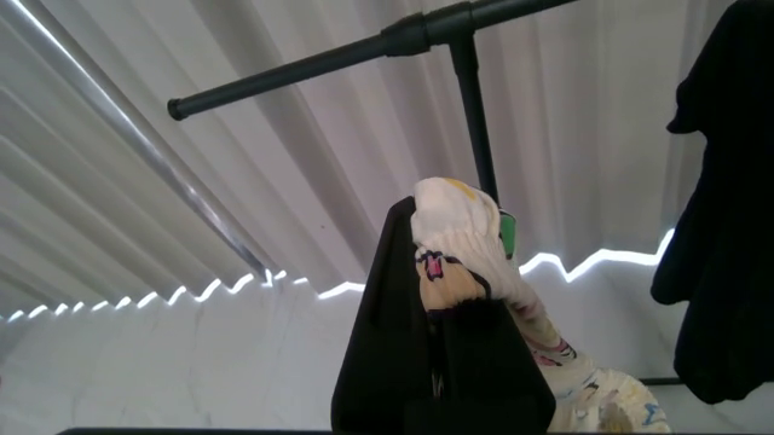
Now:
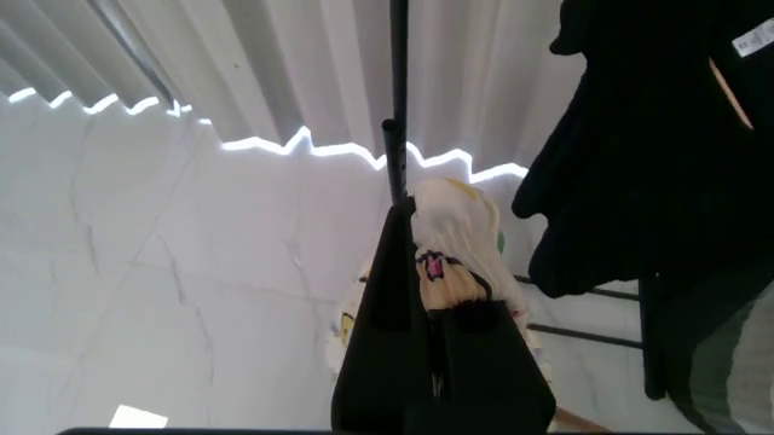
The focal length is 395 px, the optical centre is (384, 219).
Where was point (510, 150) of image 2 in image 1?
[597, 237]
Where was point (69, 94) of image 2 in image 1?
[183, 289]
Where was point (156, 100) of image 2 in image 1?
[251, 276]
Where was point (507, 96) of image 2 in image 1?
[576, 189]
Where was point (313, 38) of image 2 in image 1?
[382, 189]
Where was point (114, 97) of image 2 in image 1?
[217, 281]
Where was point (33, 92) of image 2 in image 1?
[155, 295]
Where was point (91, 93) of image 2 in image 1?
[199, 284]
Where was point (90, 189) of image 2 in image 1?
[206, 371]
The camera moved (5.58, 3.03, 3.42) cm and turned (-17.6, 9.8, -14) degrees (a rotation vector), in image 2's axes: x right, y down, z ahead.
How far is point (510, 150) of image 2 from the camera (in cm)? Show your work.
Match in image 1: (597, 237)
Lens distortion: small
With the camera's turn undone = (597, 237) rotated by (17.6, -9.8, 14) degrees = (523, 159)
Parallax in x = 523 - 510 = 13 px
Pixels from centre = 523 - 384 = 139 px
Depth = (focal length * move right - pixels from centre * move ahead) / parallax = (395 * 5.58 - 139 * 3.42) / 13 = (2204.1 - 475.38) / 13 = 1728.72 / 13 = 133.0 cm
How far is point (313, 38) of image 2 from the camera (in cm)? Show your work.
Match in image 1: (382, 189)
Lens distortion: small
With the camera's turn undone = (382, 189) rotated by (17.6, -9.8, 14) degrees = (335, 51)
Parallax in x = 335 - 313 = 22 px
Pixels from centre = 335 - 384 = -49 px
Depth = (focal length * move right - pixels from centre * move ahead) / parallax = (395 * 5.58 - (-49) * 3.42) / 22 = (2204.1 - (-167.58)) / 22 = 2371.68 / 22 = 107.8 cm
